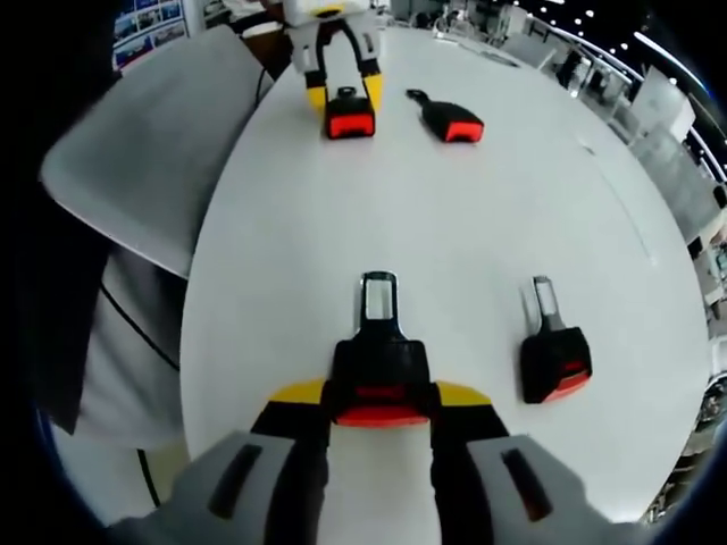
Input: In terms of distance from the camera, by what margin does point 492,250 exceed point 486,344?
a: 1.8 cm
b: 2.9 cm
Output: b
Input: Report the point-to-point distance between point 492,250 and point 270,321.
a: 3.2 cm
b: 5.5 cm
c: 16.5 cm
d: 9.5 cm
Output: c
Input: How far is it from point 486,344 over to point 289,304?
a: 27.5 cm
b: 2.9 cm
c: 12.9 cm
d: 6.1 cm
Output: c
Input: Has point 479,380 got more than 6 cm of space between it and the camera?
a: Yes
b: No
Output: a
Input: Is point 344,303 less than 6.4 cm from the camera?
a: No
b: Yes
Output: a
